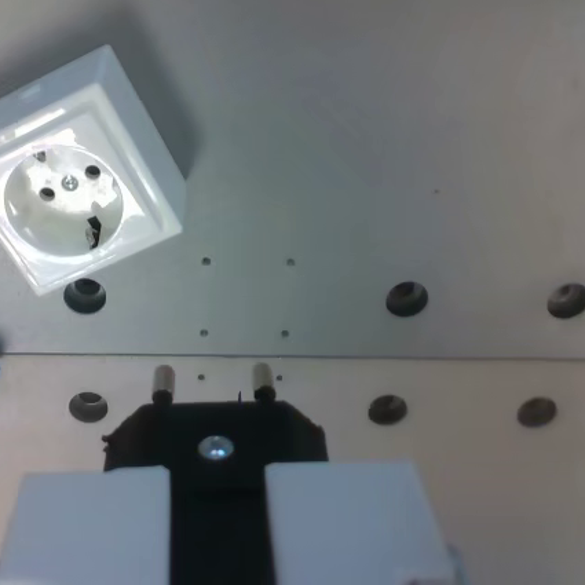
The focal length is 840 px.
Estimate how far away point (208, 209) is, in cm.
34.2
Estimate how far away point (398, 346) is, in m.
0.377
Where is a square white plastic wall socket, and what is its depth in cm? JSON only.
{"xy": [66, 168], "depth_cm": 29.5}
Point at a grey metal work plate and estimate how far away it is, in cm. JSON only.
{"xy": [388, 103], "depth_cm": 32.0}
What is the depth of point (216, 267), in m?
0.355
